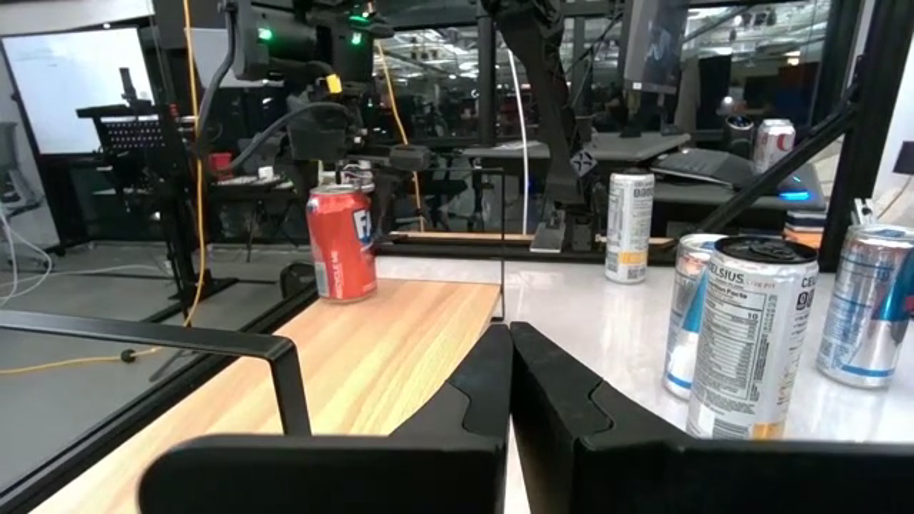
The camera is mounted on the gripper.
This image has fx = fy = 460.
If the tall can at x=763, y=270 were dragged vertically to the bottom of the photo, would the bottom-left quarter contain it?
No.

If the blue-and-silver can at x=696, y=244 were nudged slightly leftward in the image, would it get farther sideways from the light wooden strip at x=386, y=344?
No.

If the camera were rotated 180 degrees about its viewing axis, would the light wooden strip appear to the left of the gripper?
No.

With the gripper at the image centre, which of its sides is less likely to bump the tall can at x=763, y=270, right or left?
Left.

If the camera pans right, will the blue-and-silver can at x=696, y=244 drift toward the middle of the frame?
Yes.

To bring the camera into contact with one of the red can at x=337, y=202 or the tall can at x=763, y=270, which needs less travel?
The tall can.

